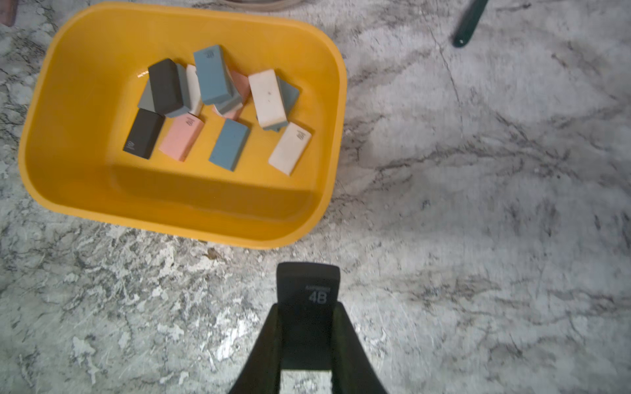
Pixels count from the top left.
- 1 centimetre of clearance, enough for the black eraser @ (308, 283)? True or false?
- False.
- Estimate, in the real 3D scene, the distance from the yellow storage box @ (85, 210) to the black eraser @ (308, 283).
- 18.3 centimetres.
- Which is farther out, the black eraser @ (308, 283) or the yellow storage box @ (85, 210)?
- The yellow storage box.
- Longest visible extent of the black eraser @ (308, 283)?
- 4.4 centimetres.
